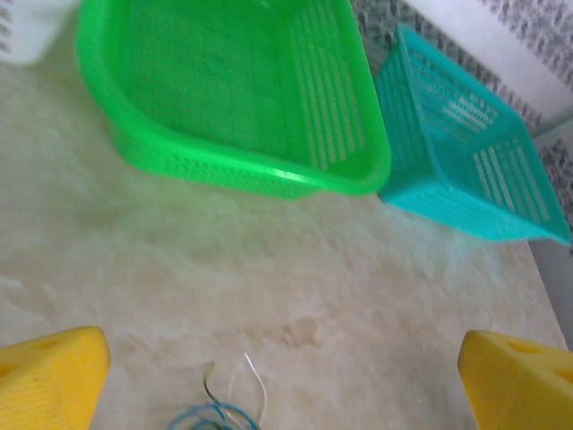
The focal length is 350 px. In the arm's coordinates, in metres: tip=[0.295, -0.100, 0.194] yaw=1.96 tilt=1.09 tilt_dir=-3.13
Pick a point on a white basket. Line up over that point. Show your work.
White basket: pixel (30, 22)
Where the gripper would land: (118, 385)
Offset right in the image: about -0.107 m
Offset up in the image: about 0.179 m
Image right, in the arm's axes = (cos(yaw), sin(yaw)) = (cos(1.96), sin(1.96)) = (-0.379, 0.925)
Image up, in the arm's axes = (-sin(yaw), cos(yaw)) = (-0.925, -0.379)
Move = offset right * image right + offset up * image up = -0.107 * (-0.379, 0.925) + 0.179 * (-0.925, -0.379) = (-0.125, -0.167) m
New position = tip + move = (0.295, -0.100) + (-0.125, -0.167) = (0.170, -0.267) m
Length of the move = sqrt((-0.125)^2 + (-0.167)^2) = 0.209 m
Lined up before moving (within 0.02 m)? 0.209 >= 0.02, so no
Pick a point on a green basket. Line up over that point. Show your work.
Green basket: pixel (242, 94)
Where the gripper would land: (118, 385)
Offset right in the image: about 0.063 m
Offset up in the image: about 0.295 m
Image right, in the arm's axes = (cos(yaw), sin(yaw)) = (cos(1.96), sin(1.96)) = (-0.379, 0.925)
Image up, in the arm's axes = (-sin(yaw), cos(yaw)) = (-0.925, -0.379)
Move = offset right * image right + offset up * image up = 0.063 * (-0.379, 0.925) + 0.295 * (-0.925, -0.379) = (-0.297, -0.054) m
New position = tip + move = (0.295, -0.100) + (-0.297, -0.054) = (-0.002, -0.154) m
Length of the move = sqrt((-0.297)^2 + (-0.054)^2) = 0.302 m
Lined up before moving (within 0.02 m)? 0.302 >= 0.02, so no
